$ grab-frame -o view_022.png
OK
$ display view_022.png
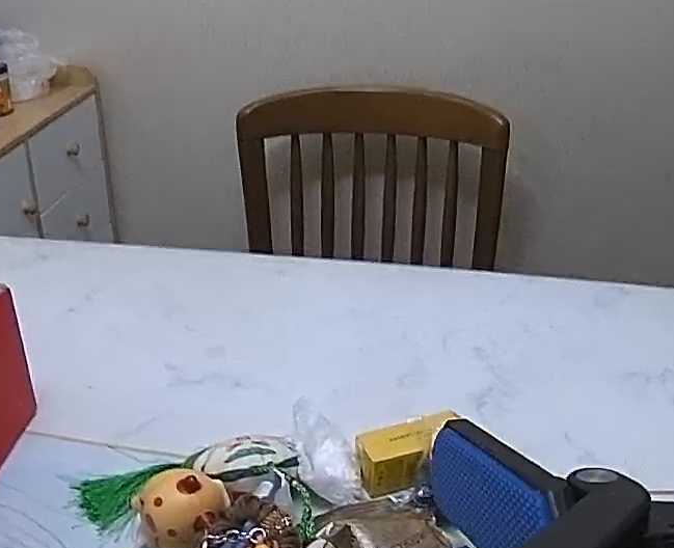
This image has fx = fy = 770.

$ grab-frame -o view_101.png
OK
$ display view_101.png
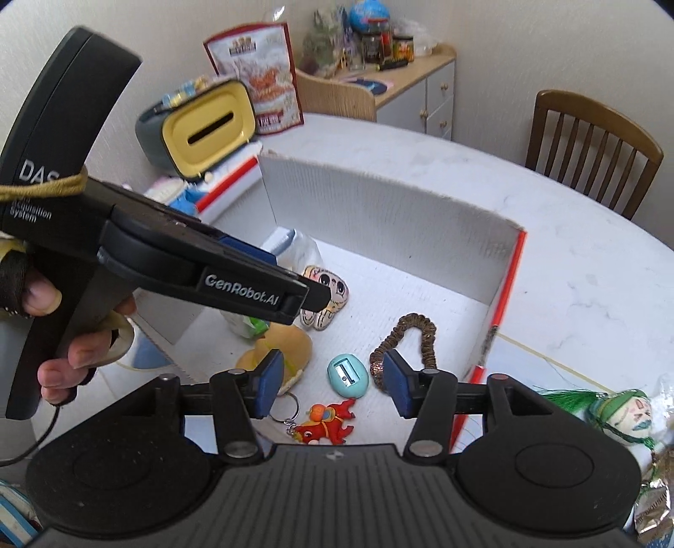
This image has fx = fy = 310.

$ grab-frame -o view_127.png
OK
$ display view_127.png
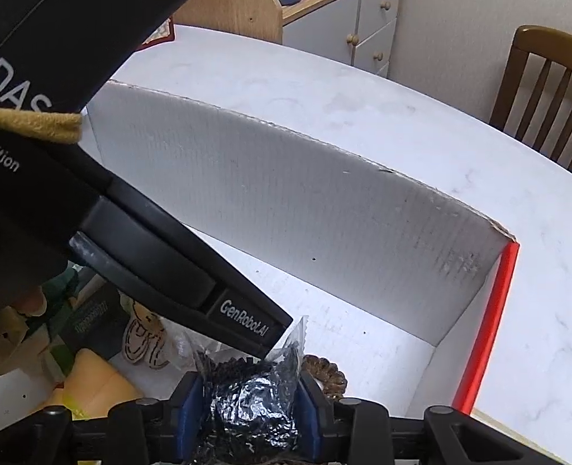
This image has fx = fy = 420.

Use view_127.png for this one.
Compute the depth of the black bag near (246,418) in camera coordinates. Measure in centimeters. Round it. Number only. 12
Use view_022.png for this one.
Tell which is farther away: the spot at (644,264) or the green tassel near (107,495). spot at (644,264)
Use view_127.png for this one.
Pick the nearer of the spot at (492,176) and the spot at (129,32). spot at (129,32)
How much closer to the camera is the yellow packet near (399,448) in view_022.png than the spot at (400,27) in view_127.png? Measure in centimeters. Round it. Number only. 51
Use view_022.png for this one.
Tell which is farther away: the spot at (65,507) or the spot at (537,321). spot at (537,321)
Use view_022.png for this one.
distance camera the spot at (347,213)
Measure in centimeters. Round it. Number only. 135
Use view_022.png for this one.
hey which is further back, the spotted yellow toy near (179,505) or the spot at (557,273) spot at (557,273)
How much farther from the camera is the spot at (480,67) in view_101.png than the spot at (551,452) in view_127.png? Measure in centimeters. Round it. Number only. 58
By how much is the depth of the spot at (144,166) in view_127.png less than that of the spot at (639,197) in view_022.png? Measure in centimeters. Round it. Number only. 109
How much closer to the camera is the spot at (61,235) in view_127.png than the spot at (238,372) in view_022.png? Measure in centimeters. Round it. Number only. 52
